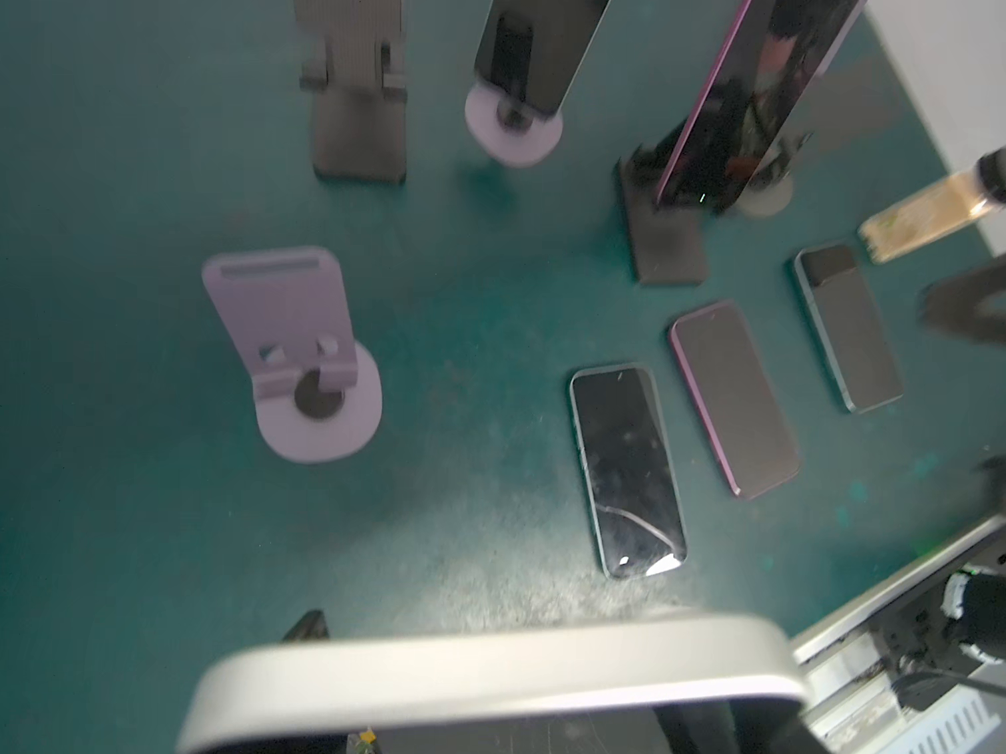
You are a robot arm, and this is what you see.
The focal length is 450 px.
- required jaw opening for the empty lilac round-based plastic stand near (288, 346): 6.4 centimetres
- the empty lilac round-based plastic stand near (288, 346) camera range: 24.5 centimetres
